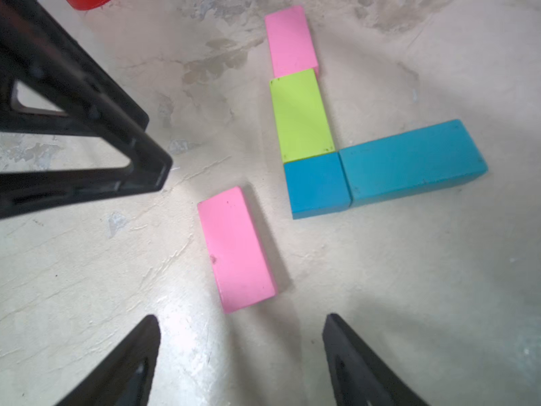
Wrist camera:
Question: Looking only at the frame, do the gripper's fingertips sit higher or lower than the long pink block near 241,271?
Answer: In the frame, the gripper's fingertips appear lower than the long pink block near 241,271.

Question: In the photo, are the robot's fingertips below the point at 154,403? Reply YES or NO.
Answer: NO.

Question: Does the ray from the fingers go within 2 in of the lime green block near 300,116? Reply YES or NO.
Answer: NO

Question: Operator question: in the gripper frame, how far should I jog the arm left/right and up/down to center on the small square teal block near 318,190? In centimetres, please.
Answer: It's 4.0 cm to the right and 3.8 cm up.

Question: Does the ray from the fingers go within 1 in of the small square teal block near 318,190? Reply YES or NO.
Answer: NO

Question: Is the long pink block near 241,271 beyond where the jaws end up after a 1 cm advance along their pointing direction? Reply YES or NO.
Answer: YES

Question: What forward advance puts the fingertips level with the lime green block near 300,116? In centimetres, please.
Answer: 8.4 cm or so.

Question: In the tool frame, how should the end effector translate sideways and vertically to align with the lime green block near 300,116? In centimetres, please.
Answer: The sideways and vertical offset from the gripper's axis to the lime green block near 300,116 is 3.5 cm to the right and 6.9 cm up.

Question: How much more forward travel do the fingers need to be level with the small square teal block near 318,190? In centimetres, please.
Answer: About 4.9 cm.

